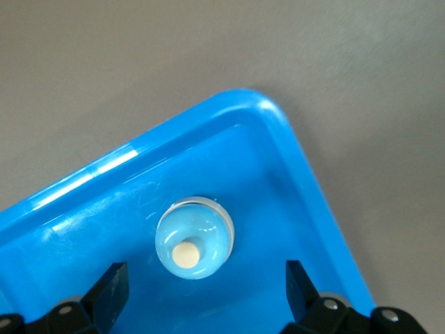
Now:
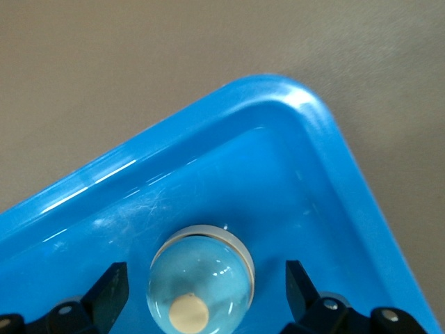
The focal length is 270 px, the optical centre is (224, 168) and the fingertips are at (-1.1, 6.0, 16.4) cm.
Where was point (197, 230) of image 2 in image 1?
[192, 200]
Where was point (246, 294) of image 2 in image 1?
[227, 246]
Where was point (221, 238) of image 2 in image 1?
[210, 206]
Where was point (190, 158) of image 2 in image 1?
[185, 147]
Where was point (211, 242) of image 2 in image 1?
[202, 208]
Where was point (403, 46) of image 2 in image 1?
[345, 66]
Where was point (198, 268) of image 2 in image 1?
[193, 225]
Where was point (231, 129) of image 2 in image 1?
[216, 127]
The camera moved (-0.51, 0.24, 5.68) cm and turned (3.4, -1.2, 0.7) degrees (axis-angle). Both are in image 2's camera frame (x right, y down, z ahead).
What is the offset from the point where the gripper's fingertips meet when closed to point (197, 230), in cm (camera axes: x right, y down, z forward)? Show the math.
Match in image 1: (192, 200)
Lens distortion: small
Corrected for the turn = (192, 200) rotated by (-3.4, 1.2, -0.7) degrees = (198, 217)
Shift in y = 217 - 230 = -13 px
Pixels from centre = 217 - 168 = 49 px
Depth = (focal length * move down - pixels from centre * move ahead) / shift = (270 * 0.24 - 49 * 5.68) / (-13) = (64.8 - 278.32) / (-13) = -213.52 / (-13) = 16.4 cm
Right of the camera = (x - centre x) * depth / focal length = (197 - 224) * 16.4 / 270 = -1.6 cm
Down from the camera = (y - centre y) * depth / focal length = (230 - 168) * 16.4 / 270 = 3.8 cm
From the fingertips = (right, down, depth) - fingertips = (-1.6, 3.8, 16.4) - (-1.1, 6.0, 16.4) = (-0.5, -2.2, 0.0) cm
Would the fingertips close on that exact spot? no
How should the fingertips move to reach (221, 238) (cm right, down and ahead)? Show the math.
Match in image 1: (210, 206)
Lens distortion: small
Corrected for the turn = (210, 206) rotated by (-3.4, 1.2, -0.7) degrees = (216, 223)
Shift in y = 223 - 238 = -15 px
Pixels from centre = 223 - 168 = 55 px
Depth = (focal length * move down - pixels from centre * move ahead) / shift = (270 * 0.24 - 55 * 5.68) / (-15) = (64.8 - 312.4) / (-15) = -247.6 / (-15) = 16.5 cm
Right of the camera = (x - centre x) * depth / focal length = (221 - 224) * 16.5 / 270 = -0.2 cm
Down from the camera = (y - centre y) * depth / focal length = (238 - 168) * 16.5 / 270 = 4.3 cm
From the fingertips = (right, down, depth) - fingertips = (-0.2, 4.3, 16.5) - (-1.1, 6.0, 16.4) = (0.9, -1.7, 0.1) cm
Would the fingertips close on that exact spot? maybe
